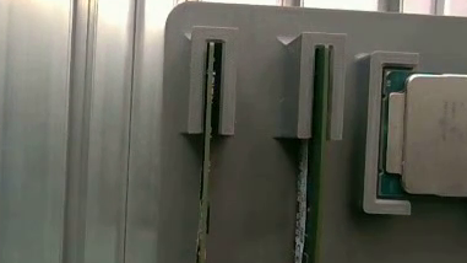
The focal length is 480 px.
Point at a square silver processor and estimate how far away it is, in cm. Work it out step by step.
Location: (456, 116)
Endpoints: (454, 196), (458, 76)
Size in pixels = sqrt((458 - 454)**2 + (196 - 76)**2) = 120 px
Physical size ~ 4.3 cm
Distance = focal length * physical size / size in pixels = 480 * 4.3 / 120 = 17.2 cm
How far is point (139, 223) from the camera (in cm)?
18.7
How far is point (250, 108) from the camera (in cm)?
18.2
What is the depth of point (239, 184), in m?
0.182
